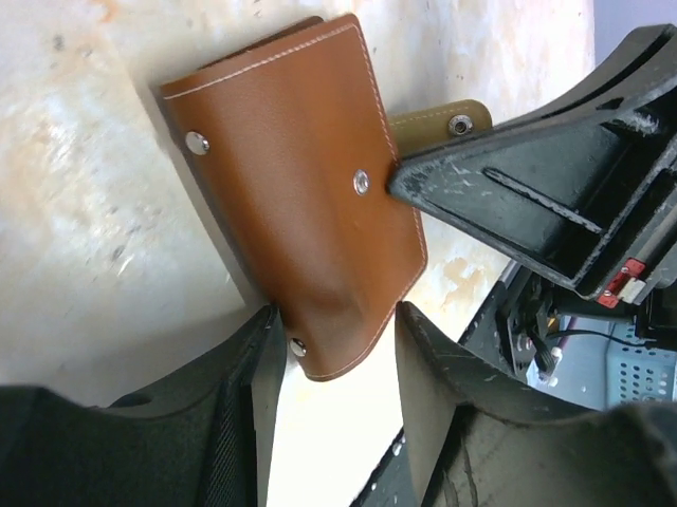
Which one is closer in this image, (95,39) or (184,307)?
(95,39)

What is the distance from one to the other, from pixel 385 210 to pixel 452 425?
0.110 m

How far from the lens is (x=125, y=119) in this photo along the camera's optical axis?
4.40 inches

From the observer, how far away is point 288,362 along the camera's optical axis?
0.164 meters

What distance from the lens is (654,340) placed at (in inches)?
12.31

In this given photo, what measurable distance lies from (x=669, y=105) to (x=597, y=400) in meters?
0.597

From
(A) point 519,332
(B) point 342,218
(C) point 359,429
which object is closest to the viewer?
(B) point 342,218

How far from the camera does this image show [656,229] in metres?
0.157

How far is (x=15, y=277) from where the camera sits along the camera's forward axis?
97mm

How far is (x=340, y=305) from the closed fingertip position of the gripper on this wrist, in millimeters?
5

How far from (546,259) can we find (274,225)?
113 millimetres

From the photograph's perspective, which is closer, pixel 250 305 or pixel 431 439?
pixel 431 439

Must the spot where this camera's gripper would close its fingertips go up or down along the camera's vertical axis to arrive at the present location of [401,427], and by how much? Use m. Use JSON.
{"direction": "down", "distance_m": 0.069}

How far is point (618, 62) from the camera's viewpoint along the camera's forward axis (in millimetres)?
179

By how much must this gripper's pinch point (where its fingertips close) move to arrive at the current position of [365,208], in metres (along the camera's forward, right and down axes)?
(0.012, 0.010, -0.035)

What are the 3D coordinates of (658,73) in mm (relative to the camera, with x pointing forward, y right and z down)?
(154, 109, -61)

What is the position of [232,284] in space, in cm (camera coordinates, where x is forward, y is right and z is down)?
(14.2, -3.3, 1.0)

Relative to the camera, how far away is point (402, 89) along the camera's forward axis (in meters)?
0.206

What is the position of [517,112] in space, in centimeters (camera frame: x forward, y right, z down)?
(32.5, 12.8, -10.1)

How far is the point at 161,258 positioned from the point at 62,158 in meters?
0.034

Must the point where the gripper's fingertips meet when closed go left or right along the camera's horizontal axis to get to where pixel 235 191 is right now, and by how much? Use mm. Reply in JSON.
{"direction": "left", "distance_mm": 28}

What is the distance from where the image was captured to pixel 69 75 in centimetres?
10.1

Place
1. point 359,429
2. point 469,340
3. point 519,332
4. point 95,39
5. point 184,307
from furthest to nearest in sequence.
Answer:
point 519,332 > point 469,340 > point 359,429 > point 184,307 > point 95,39

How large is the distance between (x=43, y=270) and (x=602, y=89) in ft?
0.640

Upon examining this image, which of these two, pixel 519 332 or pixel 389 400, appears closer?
pixel 389 400

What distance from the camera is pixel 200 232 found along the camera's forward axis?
131 millimetres

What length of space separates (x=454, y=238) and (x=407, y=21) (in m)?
0.116
